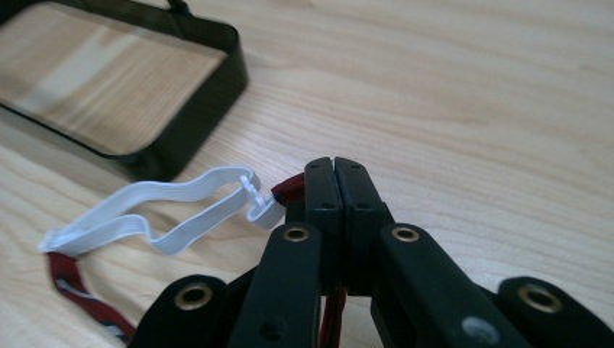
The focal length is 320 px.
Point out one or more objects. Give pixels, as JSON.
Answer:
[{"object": "bow tie strap", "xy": [290, 190]}]

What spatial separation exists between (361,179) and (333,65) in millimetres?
122

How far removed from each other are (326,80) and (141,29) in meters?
0.134

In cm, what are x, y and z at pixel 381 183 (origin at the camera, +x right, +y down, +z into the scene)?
(3.7, 0.5, 15.4)

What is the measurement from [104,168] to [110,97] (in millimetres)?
48

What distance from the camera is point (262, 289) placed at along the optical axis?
0.056 meters

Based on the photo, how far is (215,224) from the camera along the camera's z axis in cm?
14.9

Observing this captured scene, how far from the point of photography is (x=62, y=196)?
0.535 feet

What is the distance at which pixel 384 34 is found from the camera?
209mm

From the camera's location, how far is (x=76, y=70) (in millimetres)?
199

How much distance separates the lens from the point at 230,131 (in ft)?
0.579

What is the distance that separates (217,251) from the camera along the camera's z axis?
143 millimetres

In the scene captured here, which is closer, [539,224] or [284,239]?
[284,239]

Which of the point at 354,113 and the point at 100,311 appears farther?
the point at 354,113

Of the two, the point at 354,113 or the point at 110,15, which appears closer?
the point at 354,113

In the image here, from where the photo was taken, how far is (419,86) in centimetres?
18.4

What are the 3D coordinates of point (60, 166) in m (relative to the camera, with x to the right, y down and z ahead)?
(-0.137, -0.004, 0.173)

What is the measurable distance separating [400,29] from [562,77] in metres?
0.098
